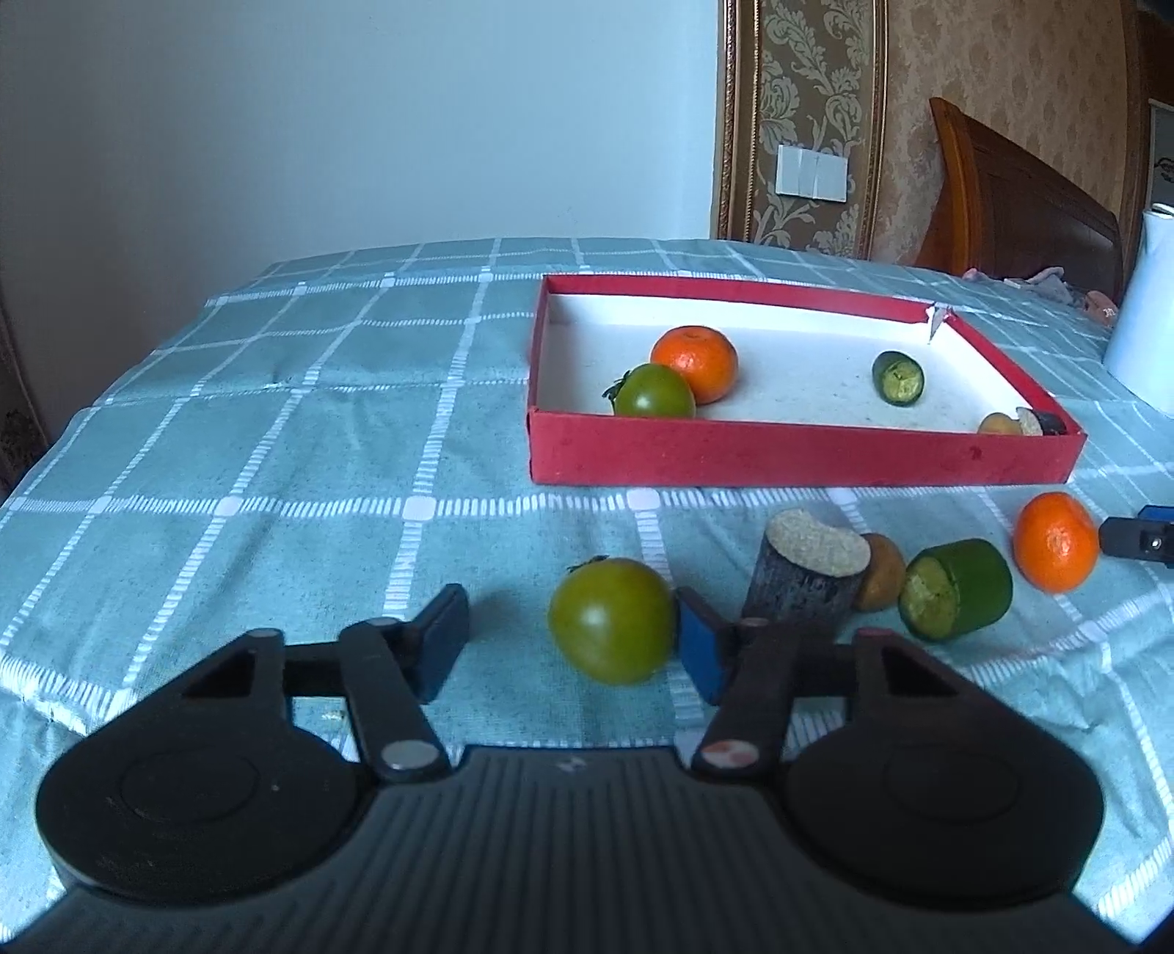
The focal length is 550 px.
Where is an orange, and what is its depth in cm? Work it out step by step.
Pixel: (698, 352)
Opposite edges: (668, 331), (731, 387)
Size in pixels = √((731 − 668)² + (387 − 331)²) = 84 px
Real size ≈ 4.2 cm
Distance = focal length × real size / size in pixels = 550 × 4.2 / 84 = 27.5 cm
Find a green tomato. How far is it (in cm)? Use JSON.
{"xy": [613, 614], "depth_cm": 13.5}
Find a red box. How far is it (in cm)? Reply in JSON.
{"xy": [829, 332], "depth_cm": 36.8}
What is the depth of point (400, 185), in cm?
71.9
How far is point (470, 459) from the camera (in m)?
0.241
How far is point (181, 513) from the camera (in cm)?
20.3
